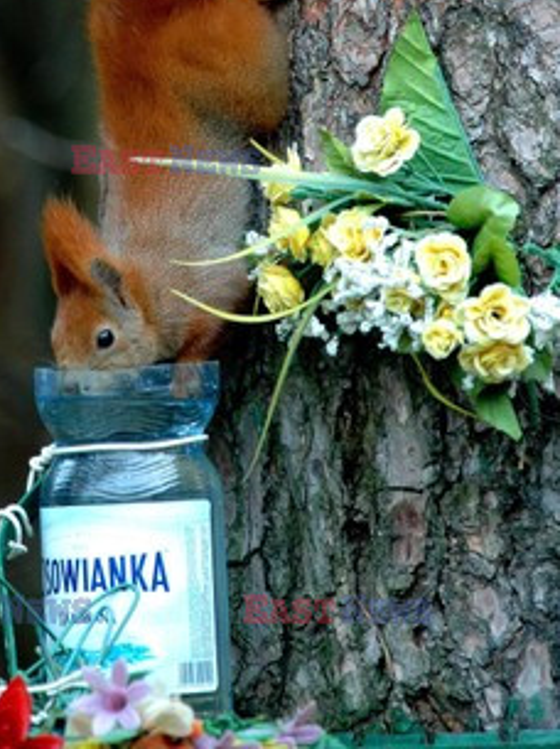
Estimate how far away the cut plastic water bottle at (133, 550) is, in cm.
498.7
